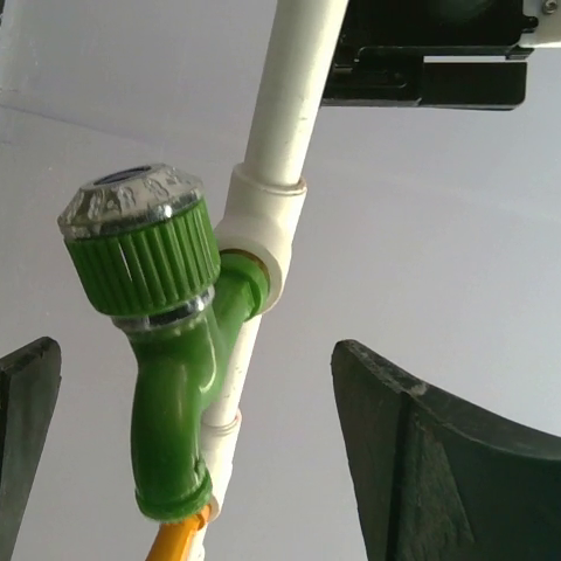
Query: If a tracker's offset is estimated x minus true x (rightward positive), and it put the estimate on the green faucet at [175, 339] when the truth was the white tee at [263, 228], is the offset negative or positive?
Result: negative
Query: In image pixel coordinates, with x growing rightward, does the green faucet at [175, 339] have a larger x value than the white tee at [263, 228]?
Result: no
Query: Moving your eyes upward from the bottom of the picture, which do you hit first: the white tee at [263, 228] or the green faucet at [175, 339]?
Result: the green faucet
Query: A rope from the camera is just long enough to reach the white tee at [263, 228]. Would it reach the green faucet at [175, 339] too?
Result: yes
Query: To stretch a string straight from the camera to one object, which needs the shorter string, the green faucet at [175, 339] or the white tee at [263, 228]?
Result: the green faucet
